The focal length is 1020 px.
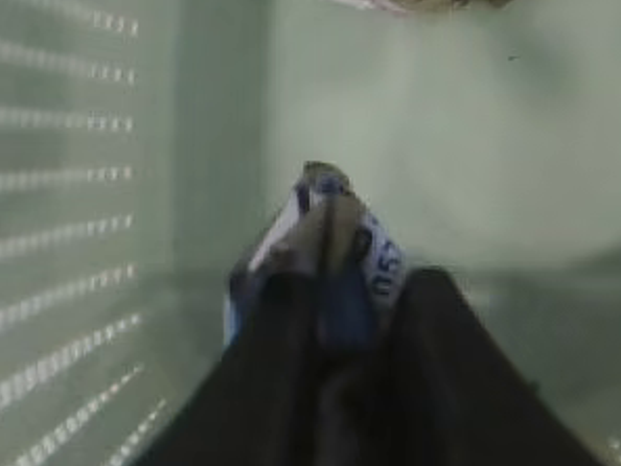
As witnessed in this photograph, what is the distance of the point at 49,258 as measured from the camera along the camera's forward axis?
194mm

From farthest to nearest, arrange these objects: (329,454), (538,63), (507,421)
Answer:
(538,63) → (329,454) → (507,421)

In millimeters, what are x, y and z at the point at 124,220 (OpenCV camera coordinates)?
(-40, -3, 228)

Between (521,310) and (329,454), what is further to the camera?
(521,310)

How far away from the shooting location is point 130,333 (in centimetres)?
22.7

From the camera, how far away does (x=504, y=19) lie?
0.233m

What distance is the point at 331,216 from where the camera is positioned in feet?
0.384

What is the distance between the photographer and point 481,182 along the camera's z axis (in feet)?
0.772

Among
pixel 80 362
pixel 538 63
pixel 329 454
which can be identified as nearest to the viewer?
pixel 329 454

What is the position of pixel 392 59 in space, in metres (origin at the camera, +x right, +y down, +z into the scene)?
(0.019, -0.040, 0.235)

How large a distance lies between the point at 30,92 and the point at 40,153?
0.012m

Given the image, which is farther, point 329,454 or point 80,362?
point 80,362

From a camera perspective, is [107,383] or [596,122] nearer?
[107,383]

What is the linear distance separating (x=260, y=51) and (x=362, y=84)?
0.025m

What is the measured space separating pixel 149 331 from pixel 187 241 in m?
0.021

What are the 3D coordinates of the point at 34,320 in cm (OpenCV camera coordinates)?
(-4.8, 1.5, 18.8)

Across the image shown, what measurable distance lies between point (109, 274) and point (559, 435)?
0.150m

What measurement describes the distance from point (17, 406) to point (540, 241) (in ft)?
0.389

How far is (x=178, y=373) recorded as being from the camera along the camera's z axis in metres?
0.232

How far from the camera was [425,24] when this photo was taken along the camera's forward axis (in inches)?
9.21

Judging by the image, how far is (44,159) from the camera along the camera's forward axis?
190 millimetres

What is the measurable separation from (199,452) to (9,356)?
0.330 ft

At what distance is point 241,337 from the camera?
0.103 m
